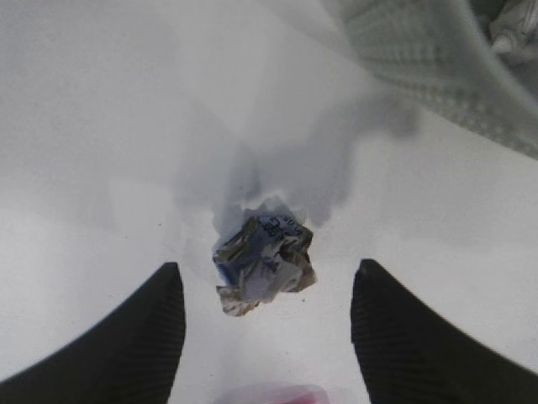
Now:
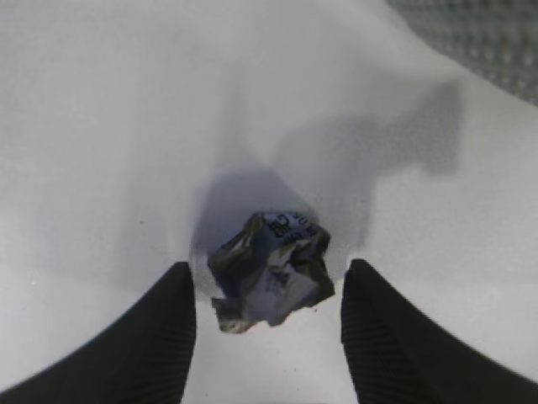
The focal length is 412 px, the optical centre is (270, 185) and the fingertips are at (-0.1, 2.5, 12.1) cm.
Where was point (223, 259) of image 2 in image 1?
[225, 254]
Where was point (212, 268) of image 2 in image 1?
[216, 261]
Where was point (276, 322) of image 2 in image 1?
[268, 300]
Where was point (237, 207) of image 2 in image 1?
[237, 212]
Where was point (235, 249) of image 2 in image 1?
[235, 245]
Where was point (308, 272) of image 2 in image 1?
[293, 261]
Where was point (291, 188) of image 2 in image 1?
[281, 197]
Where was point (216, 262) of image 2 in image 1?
[219, 256]
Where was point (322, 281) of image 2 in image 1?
[305, 268]
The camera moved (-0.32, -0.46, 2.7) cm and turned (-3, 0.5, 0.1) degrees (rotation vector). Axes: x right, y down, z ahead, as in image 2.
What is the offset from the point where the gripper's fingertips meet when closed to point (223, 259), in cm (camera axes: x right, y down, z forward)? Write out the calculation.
In image 1: (225, 254)
Lens distortion: small
Without the rotation = (225, 254) rotated by (3, -0.5, -0.1) degrees = (222, 232)
Shift in y = 232 - 259 = -27 px
Pixels from centre = 232 - 185 = 47 px
Depth = (focal length * move down - pixels from centre * move ahead) / shift = (412 * (-0.46) - 47 * 2.7) / (-27) = (-189.52 - 126.9) / (-27) = -316.42 / (-27) = 11.7 cm
Right of the camera = (x - centre x) * depth / focal length = (223 - 270) * 11.7 / 412 = -1.3 cm
Down from the camera = (y - centre y) * depth / focal length = (259 - 185) * 11.7 / 412 = 2.1 cm
Offset = (right, down, depth) - fingertips = (-1.3, 2.1, 11.7) - (-0.1, 2.5, 12.1) = (-1.2, -0.4, -0.4) cm
Between the fingers? yes
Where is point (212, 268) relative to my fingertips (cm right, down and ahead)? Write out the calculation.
In image 1: (216, 261)
Lens distortion: small
Without the rotation = (216, 261) rotated by (3, -0.5, -0.1) degrees = (213, 239)
Shift in y = 239 - 268 = -29 px
Pixels from centre = 239 - 185 = 54 px
Depth = (focal length * move down - pixels from centre * move ahead) / shift = (412 * (-0.46) - 54 * 2.7) / (-29) = (-189.52 - 145.8) / (-29) = -335.32 / (-29) = 11.6 cm
Right of the camera = (x - centre x) * depth / focal length = (212 - 270) * 11.6 / 412 = -1.6 cm
Down from the camera = (y - centre y) * depth / focal length = (268 - 185) * 11.6 / 412 = 2.3 cm
Offset = (right, down, depth) - fingertips = (-1.6, 2.3, 11.6) - (-0.1, 2.5, 12.1) = (-1.5, -0.2, -0.5) cm
Between the fingers? yes
